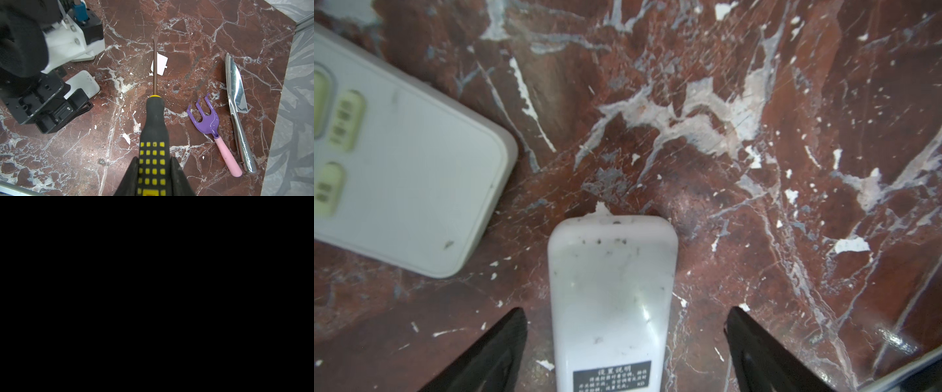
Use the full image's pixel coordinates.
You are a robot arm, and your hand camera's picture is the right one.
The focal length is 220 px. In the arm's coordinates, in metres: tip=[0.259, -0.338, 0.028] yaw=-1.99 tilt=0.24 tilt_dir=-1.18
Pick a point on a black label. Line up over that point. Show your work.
Black label: at (613, 375)
Where the gripper would land: (623, 318)
Offset right in the image: about -0.005 m
Offset up in the image: about -0.032 m
Image right, in the arm's axes = (cos(yaw), sin(yaw)) = (cos(-1.99), sin(-1.99)) = (-0.407, -0.913)
Image up, in the arm's axes = (-sin(yaw), cos(yaw)) = (0.913, -0.407)
Move = offset right * image right + offset up * image up = -0.005 * (-0.407, -0.913) + (-0.032) * (0.913, -0.407) = (-0.027, 0.018) m
New position = tip + move = (0.259, -0.338) + (-0.027, 0.018) = (0.232, -0.320) m
Distance to move = sqrt((-0.027)^2 + 0.018^2) = 0.032 m
Lined up before moving (within 0.02 m)? 0.032 >= 0.02, so no
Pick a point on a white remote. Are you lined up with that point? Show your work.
White remote: at (611, 288)
Where the gripper would land: (623, 318)
Offset right in the image: about -0.005 m
Offset up in the image: about 0.015 m
Image right, in the arm's axes = (cos(yaw), sin(yaw)) = (cos(-1.99), sin(-1.99)) = (-0.407, -0.913)
Image up, in the arm's axes = (-sin(yaw), cos(yaw)) = (0.913, -0.407)
Move = offset right * image right + offset up * image up = -0.005 * (-0.407, -0.913) + 0.015 * (0.913, -0.407) = (0.016, -0.002) m
New position = tip + move = (0.259, -0.338) + (0.016, -0.002) = (0.275, -0.340) m
Distance to move = sqrt(0.016^2 + (-0.002)^2) = 0.016 m
Lined up (within 0.02 m)? 0.016 < 0.02, so yes
